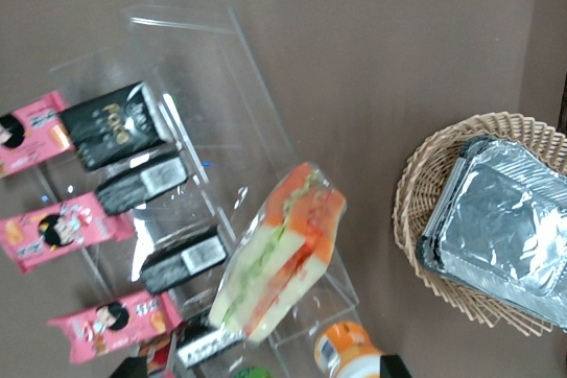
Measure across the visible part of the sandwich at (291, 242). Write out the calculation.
Actual size ≈ 14.1 cm
Opposite edges: (235, 334), (328, 183)
Apparent size = √((328 - 235)² + (334 - 183)²) = 177 px
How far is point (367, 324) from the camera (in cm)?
52.4
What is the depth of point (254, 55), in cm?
44.6
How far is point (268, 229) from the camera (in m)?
0.226
